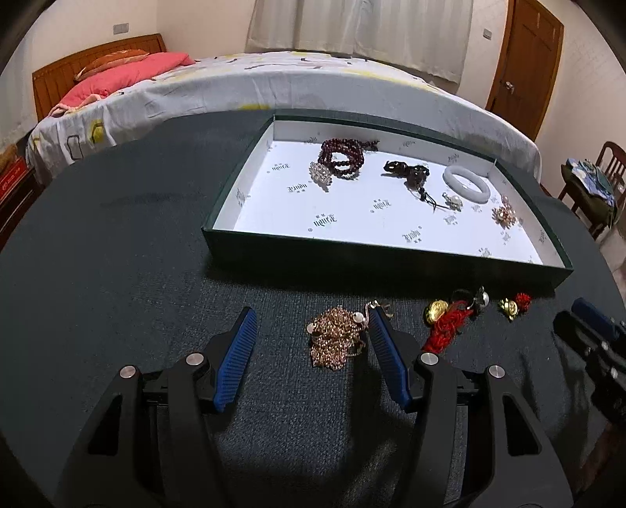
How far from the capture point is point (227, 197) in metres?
0.160

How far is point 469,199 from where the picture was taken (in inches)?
9.17

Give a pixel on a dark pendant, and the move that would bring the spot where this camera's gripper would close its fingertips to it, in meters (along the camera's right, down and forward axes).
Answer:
(411, 172), offset (0.103, -0.118, 0.098)

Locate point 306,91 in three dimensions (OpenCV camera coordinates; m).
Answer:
(-0.015, -0.350, 0.442)

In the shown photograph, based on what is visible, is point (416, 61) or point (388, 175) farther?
point (416, 61)

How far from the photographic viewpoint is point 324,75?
0.423 metres

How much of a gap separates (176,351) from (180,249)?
2.99 inches

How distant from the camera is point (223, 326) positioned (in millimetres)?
125

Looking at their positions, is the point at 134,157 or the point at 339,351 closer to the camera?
the point at 339,351

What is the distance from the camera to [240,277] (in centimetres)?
14.8

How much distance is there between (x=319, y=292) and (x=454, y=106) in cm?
56.7

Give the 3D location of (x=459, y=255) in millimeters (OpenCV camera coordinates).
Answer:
(87, 2, 126)

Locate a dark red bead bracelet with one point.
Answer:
[342, 160]

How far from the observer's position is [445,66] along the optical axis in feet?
4.014

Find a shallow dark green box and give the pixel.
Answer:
[219,223]

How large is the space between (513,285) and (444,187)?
0.462 feet

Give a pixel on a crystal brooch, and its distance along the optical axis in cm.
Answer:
[321, 174], 22.5 cm

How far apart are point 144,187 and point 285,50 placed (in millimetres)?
1790

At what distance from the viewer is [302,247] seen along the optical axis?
0.128 meters

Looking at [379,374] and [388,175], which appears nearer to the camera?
[379,374]

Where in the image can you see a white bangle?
(468,184)

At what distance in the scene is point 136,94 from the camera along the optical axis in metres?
0.420
